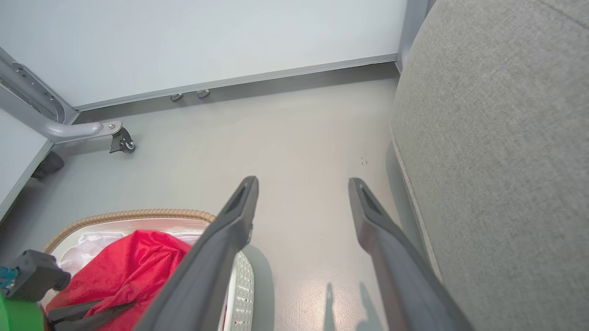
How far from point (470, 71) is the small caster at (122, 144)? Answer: 27.7 inches or so.
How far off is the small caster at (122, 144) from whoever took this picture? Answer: About 22.5 inches from the camera.
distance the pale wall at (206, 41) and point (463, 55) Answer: Around 19.9 inches.
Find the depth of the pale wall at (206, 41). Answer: I'd estimate 19.9 inches.
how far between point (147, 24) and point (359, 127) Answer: Approximately 20.3 inches.
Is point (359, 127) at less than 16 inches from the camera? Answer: no
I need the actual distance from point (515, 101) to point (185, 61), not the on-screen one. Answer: That's roughly 24.1 inches.
